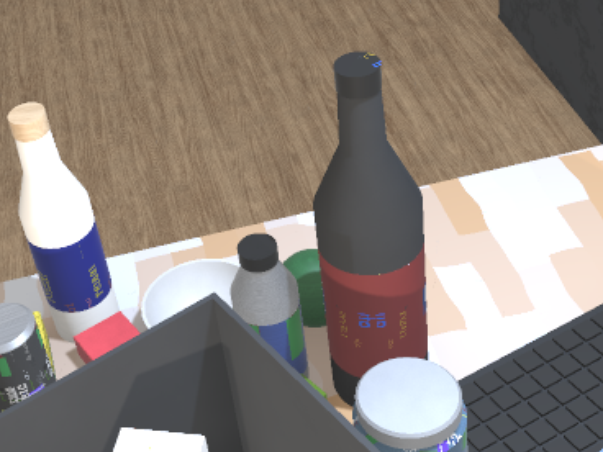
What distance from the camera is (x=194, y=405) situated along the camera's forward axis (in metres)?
0.804

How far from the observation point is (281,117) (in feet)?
9.114

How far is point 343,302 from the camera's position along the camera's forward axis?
82.0 cm

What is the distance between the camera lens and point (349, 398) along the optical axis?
893 mm

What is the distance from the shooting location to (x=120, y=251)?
2450mm

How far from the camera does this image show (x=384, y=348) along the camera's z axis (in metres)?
0.841

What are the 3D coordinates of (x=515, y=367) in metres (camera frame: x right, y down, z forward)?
(0.162, 0.109, 0.894)

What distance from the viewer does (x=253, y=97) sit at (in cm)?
285.6

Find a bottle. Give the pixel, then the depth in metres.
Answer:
[59,230], 0.886 metres

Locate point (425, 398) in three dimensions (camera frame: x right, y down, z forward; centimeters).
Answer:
(7.7, 10.9, 72.7)

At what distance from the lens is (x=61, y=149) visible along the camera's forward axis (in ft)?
9.069
